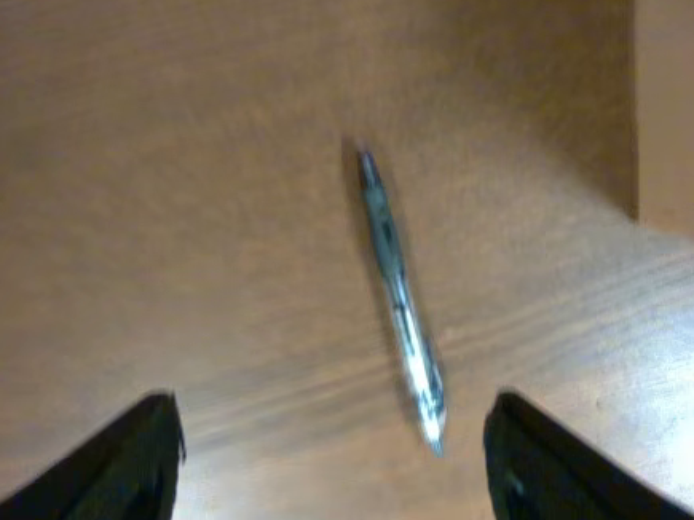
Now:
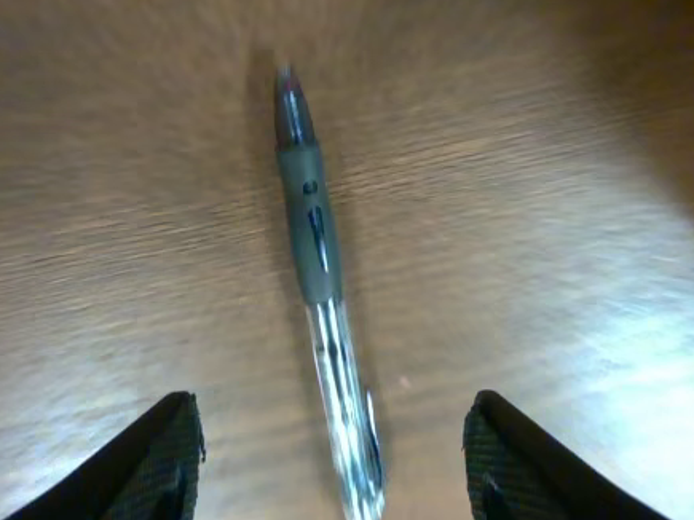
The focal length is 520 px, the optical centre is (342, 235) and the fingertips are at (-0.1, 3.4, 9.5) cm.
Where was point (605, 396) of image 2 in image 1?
[590, 334]
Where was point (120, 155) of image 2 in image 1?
[269, 204]
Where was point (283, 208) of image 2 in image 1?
[366, 224]
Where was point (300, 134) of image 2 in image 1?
[373, 182]
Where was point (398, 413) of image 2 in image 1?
[448, 355]
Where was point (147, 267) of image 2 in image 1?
[285, 269]
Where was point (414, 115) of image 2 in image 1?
[436, 164]
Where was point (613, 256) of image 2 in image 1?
[573, 238]
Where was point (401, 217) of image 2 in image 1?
[435, 225]
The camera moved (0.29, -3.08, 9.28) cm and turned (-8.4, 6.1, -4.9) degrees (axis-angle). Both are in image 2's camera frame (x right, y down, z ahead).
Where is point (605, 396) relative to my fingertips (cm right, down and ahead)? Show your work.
Same point in image 1: (590, 334)
Lens distortion: small
Corrected for the turn = (590, 334) rotated by (8.4, -6.1, 4.9) degrees = (516, 271)
Shift in y = 271 - 396 = -125 px
Pixels from centre = 271 - 235 = 36 px
Depth = (focal length · move down - pixels from centre · move ahead) / shift = (520 · (-3.08) - 36 · 9.28) / (-125) = (-1601.6 - 334.08) / (-125) = -1935.68 / (-125) = 15.5 cm
Right of the camera = (x - centre x) · depth / focal length = (605 - 342) · 15.5 / 520 = 7.8 cm
Down from the camera = (y - centre y) · depth / focal length = (396 - 235) · 15.5 / 520 = 4.8 cm
From the fingertips = (right, down, depth) - fingertips = (7.8, 4.8, 15.5) - (-0.1, 3.4, 9.5) = (7.9, 1.4, 6.0) cm
Would closing now pinch that exact spot? no
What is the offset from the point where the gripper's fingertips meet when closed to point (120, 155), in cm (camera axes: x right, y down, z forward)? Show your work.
Same point in image 1: (269, 204)
Lens distortion: small
Corrected for the turn = (269, 204) rotated by (8.4, -6.1, 4.9) degrees = (216, 116)
Shift in x = 216 - 120 = 96 px
Pixels from centre = 216 - 342 = -126 px
Depth = (focal length · move right - pixels from centre · move ahead) / shift = (520 · 0.29 - (-126) · 9.28) / 96 = (150.8 - (-1169.28)) / 96 = 1320.08 / 96 = 13.8 cm
Right of the camera = (x - centre x) · depth / focal length = (120 - 342) · 13.8 / 520 = -5.9 cm
Down from the camera = (y - centre y) · depth / focal length = (155 - 235) · 13.8 / 520 = -2.1 cm
From the fingertips = (right, down, depth) - fingertips = (-5.9, -2.1, 13.8) - (-0.1, 3.4, 9.5) = (-5.8, -5.5, 4.3) cm
Would closing now pinch that exact spot? no
